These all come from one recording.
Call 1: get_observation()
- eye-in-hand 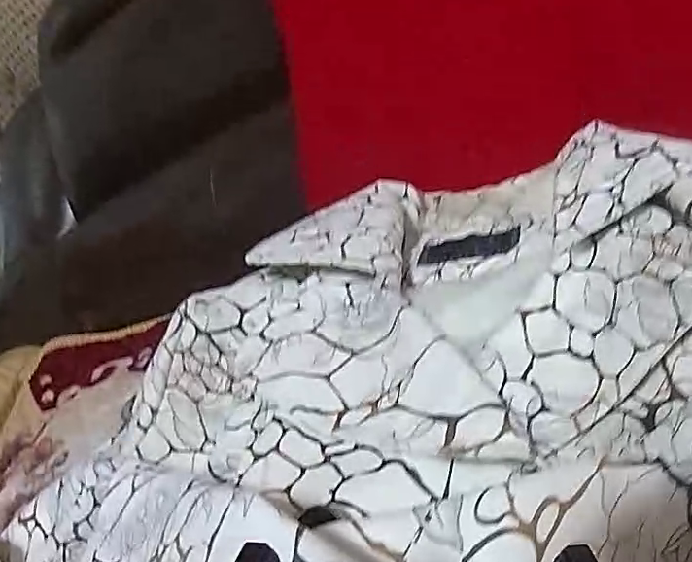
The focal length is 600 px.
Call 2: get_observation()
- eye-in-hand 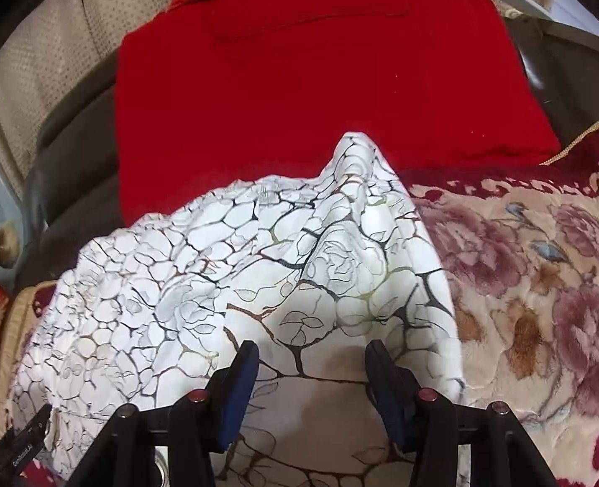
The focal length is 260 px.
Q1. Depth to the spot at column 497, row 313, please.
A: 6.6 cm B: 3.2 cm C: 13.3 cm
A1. C

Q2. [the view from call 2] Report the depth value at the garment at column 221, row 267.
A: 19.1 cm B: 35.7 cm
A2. A

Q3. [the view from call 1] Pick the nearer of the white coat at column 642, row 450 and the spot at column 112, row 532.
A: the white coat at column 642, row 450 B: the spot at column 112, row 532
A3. A

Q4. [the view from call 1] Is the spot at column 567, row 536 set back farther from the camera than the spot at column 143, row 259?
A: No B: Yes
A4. A

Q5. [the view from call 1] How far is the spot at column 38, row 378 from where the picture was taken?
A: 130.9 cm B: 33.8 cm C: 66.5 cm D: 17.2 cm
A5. C

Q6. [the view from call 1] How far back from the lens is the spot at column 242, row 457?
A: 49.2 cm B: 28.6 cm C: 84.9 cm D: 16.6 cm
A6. B

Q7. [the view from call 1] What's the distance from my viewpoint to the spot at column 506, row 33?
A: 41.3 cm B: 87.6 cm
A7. A

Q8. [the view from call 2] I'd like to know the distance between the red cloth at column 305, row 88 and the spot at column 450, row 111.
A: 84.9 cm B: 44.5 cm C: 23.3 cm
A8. C

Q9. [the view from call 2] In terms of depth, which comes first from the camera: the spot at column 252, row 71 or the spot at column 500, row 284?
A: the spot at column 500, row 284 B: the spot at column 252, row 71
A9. A

